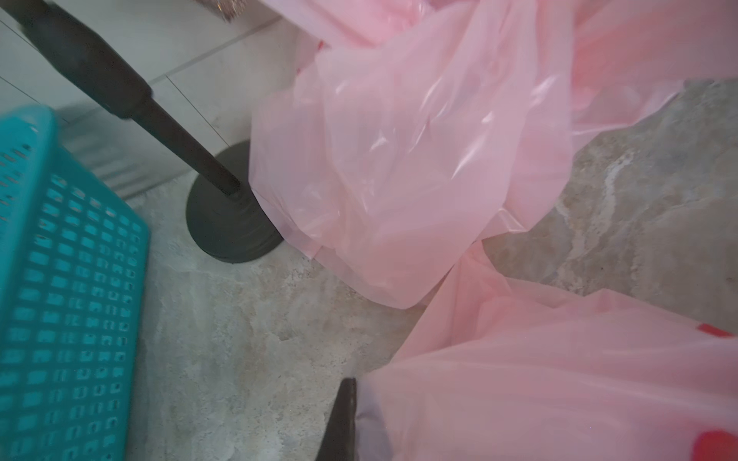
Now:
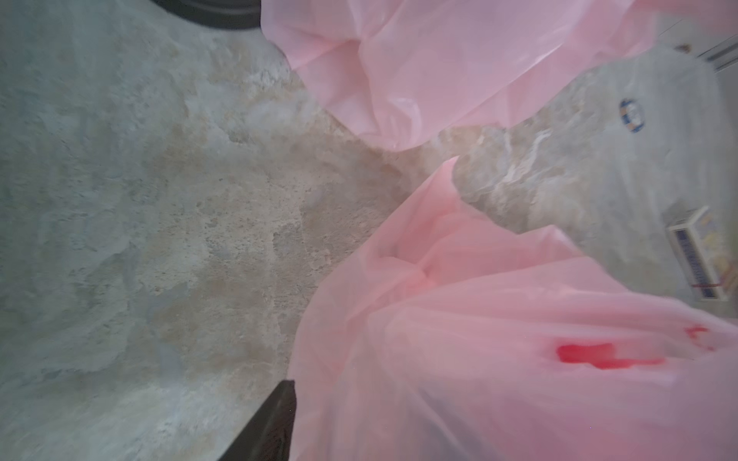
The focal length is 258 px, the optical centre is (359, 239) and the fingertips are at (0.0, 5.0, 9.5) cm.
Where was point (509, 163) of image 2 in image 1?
[571, 232]
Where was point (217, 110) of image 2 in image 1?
[269, 319]
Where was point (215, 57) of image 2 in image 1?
[262, 279]
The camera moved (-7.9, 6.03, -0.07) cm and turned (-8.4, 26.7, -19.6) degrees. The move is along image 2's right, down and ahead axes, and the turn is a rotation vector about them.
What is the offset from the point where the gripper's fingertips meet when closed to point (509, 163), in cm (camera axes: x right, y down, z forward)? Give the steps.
In image 1: (571, 232)
Lens distortion: small
Without the rotation = (571, 232) rotated by (8.4, -26.7, 19.6) degrees = (417, 238)
Parallax in x = 417 − 509 = -92 px
Pixels from centre = 417 − 359 = 58 px
Depth = (focal length × move right − pixels from centre × move ahead) / parallax = (258 × (-7.9) − 58 × (-0.07)) / (-92) = (-2038.2 − (-4.06)) / (-92) = -2034.14 / (-92) = 22.1 cm
Right of the camera ≈ 12.8 cm
Down from the camera ≈ -6.2 cm
From the fingertips = (right, down, depth) − fingertips = (12.8, -6.2, 22.1) − (0.0, 5.0, 9.5) = (12.8, -11.2, 12.6) cm
Between the fingers? no
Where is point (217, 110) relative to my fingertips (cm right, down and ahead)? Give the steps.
In image 1: (269, 319)
Lens distortion: small
Without the rotation = (269, 319) rotated by (8.4, -26.7, 19.6) degrees = (75, 230)
Parallax in x = 75 − 217 = -142 px
Pixels from centre = 75 − 359 = -284 px
Depth = (focal length × move right − pixels from centre × move ahead) / parallax = (258 × (-7.9) − (-284) × (-0.07)) / (-142) = (-2038.2 − 19.88) / (-142) = -2058.08 / (-142) = 14.5 cm
Right of the camera ≈ -8.0 cm
Down from the camera ≈ -6.9 cm
From the fingertips = (right, down, depth) − fingertips = (-8.0, -6.9, 14.5) − (0.0, 5.0, 9.5) = (-8.0, -11.9, 5.0) cm
Between the fingers? no
